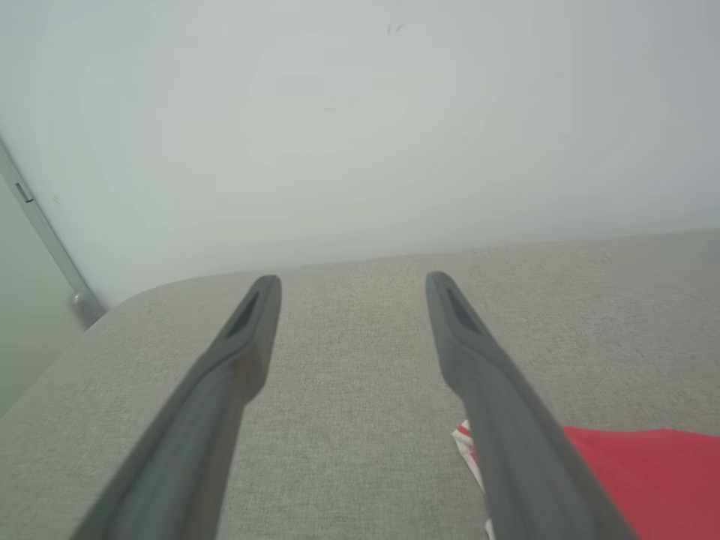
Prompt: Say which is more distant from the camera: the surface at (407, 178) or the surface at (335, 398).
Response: That would be the surface at (407, 178).

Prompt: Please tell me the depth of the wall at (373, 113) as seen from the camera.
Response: Looks like 0.544 m.

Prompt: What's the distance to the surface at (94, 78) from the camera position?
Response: Roughly 0.553 m.

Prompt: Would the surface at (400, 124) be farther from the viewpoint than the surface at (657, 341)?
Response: yes

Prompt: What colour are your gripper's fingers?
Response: Grey

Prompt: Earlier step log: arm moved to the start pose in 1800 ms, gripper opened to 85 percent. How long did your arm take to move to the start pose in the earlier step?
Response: 1800 ms

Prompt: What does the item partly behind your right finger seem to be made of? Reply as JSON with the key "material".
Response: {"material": "fabric"}

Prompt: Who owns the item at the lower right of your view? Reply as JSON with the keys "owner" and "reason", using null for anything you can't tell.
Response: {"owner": null, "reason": "The photo doesn't show who owns it."}

